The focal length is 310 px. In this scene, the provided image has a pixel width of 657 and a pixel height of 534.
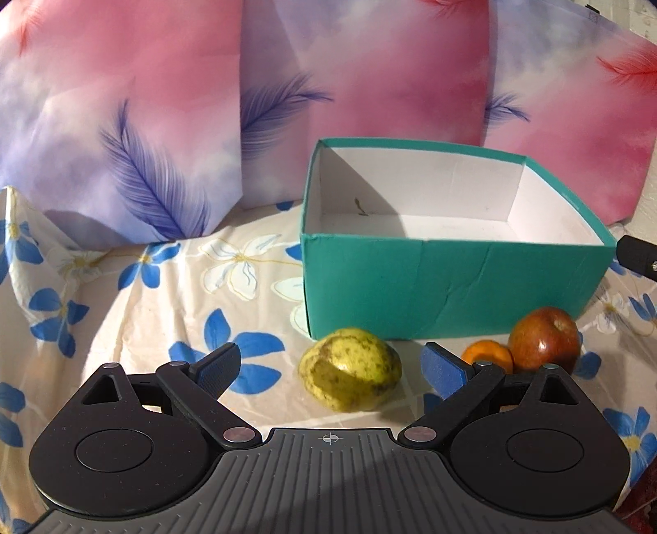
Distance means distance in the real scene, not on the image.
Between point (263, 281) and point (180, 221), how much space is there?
5.87 inches

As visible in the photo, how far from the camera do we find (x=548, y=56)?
1.029 ft

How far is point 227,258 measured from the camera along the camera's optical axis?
1.117 feet

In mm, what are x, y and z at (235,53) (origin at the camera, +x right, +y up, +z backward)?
(-106, 249, -274)

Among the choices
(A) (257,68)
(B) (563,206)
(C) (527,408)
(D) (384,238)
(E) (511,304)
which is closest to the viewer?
(C) (527,408)

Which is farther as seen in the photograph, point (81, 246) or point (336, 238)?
point (81, 246)

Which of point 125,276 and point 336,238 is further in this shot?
point 125,276

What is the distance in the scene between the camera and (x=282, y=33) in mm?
291

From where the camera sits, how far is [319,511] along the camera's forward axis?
41mm

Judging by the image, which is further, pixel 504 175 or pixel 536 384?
pixel 504 175

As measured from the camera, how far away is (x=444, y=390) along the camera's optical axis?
105 mm

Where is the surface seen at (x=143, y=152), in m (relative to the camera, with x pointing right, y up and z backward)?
(-0.224, 0.144, -0.301)

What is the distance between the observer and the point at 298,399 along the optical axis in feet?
0.71

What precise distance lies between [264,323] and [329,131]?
0.28 meters

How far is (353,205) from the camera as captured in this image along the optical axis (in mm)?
394

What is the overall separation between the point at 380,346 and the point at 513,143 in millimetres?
472

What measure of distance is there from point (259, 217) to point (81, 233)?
0.855ft

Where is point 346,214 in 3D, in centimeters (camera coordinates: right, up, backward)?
(2.3, 7.5, -40.1)

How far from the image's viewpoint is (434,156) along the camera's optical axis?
344mm

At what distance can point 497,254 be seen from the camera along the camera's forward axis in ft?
0.61

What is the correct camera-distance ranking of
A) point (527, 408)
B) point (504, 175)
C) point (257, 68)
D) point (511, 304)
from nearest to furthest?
point (527, 408) → point (511, 304) → point (257, 68) → point (504, 175)

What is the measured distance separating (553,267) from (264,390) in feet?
0.81

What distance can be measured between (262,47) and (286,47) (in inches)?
1.22
